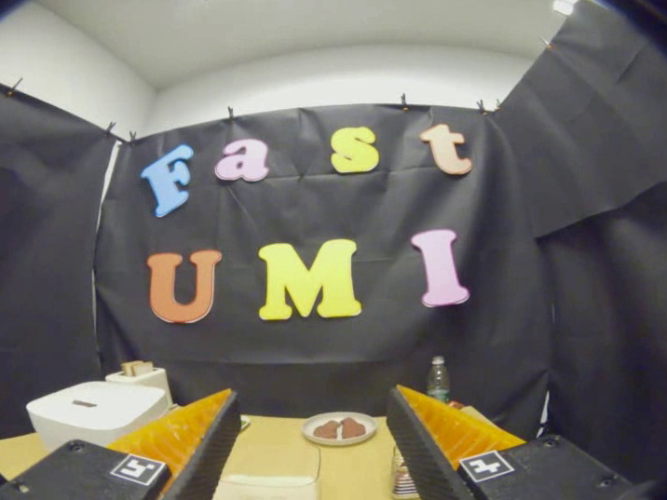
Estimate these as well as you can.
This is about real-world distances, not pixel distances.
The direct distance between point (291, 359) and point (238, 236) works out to 54.8 cm.
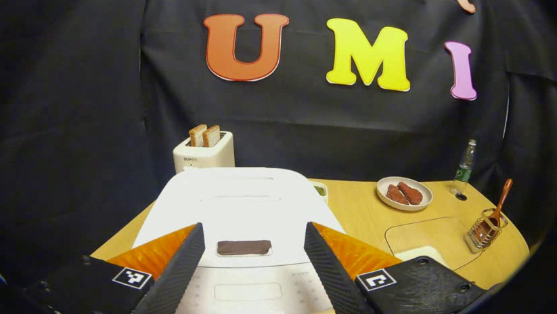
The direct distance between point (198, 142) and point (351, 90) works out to 52.8 cm.
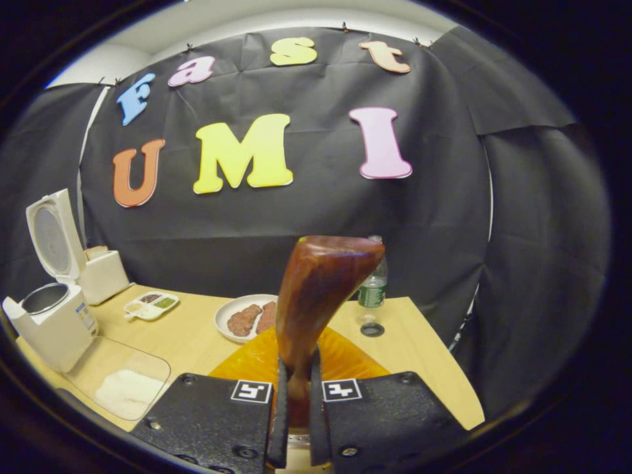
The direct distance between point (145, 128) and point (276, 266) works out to 86.1 cm.
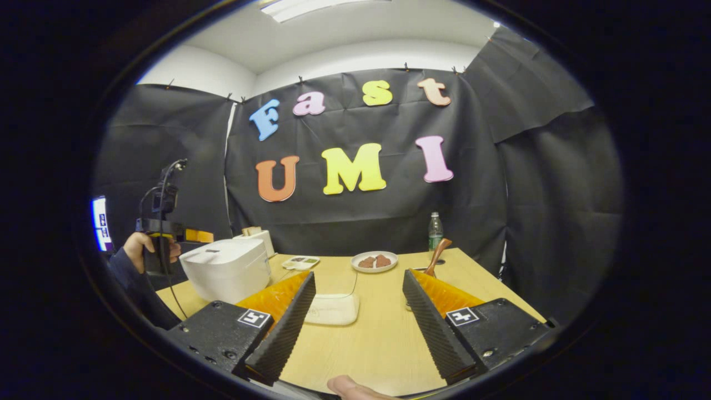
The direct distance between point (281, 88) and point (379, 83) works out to 75.2 cm.
